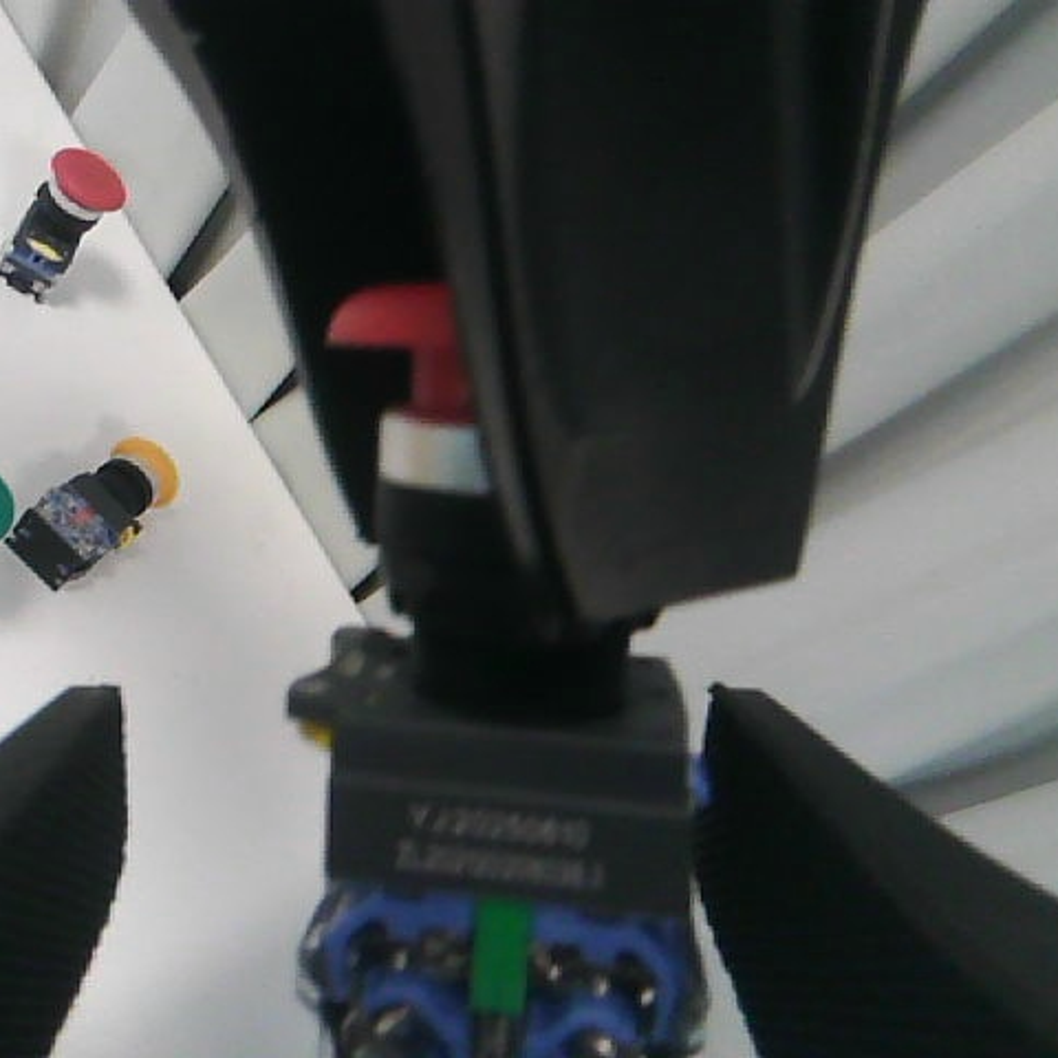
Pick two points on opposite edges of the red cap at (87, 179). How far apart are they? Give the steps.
True size ≈ 3.8 cm
Endpoints: (60, 151), (117, 209)
Size in pixels = √((117 − 60)² + (209 − 151)²) = 81 px
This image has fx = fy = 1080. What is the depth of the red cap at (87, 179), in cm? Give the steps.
Distance from the camera = focal length × true size / size in pixels = 1080 × 3.8 / 81 = 50.7 cm
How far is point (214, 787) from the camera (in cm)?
49.4
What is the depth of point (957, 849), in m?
0.084
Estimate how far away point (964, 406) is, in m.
0.439
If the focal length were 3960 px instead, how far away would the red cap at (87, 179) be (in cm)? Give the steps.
Distance from the camera = focal length × true size / size in pixels = 3960 × 3.8 / 81 = 185.8 cm
